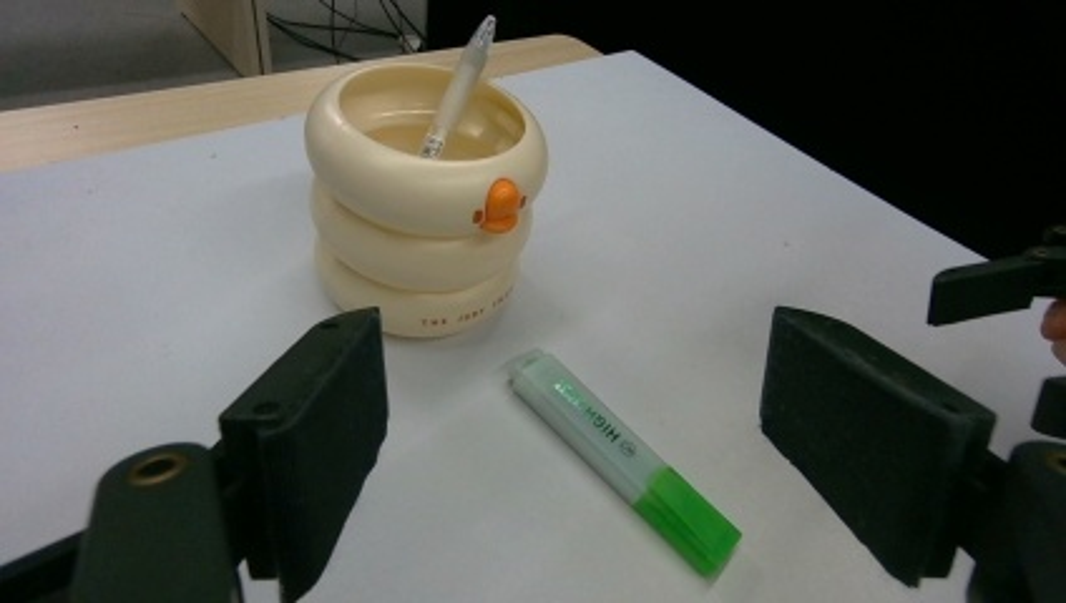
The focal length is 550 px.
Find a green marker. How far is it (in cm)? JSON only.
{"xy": [624, 461], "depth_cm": 23.3}
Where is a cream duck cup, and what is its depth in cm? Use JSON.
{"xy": [423, 209], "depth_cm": 20.4}
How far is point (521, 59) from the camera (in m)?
0.57
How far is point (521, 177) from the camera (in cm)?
21.8
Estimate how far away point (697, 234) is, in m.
0.39
